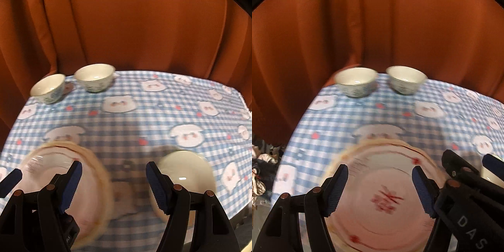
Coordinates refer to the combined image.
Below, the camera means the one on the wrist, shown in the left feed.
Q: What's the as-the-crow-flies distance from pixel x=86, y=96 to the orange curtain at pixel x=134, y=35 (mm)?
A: 293 millimeters
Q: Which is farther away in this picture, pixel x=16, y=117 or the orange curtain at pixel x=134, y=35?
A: Pixel x=16, y=117
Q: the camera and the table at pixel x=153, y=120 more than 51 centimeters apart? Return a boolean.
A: False
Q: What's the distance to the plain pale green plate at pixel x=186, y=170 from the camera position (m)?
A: 0.187 meters
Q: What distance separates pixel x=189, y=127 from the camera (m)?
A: 0.308 meters
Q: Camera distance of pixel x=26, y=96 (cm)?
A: 41.3 centimeters
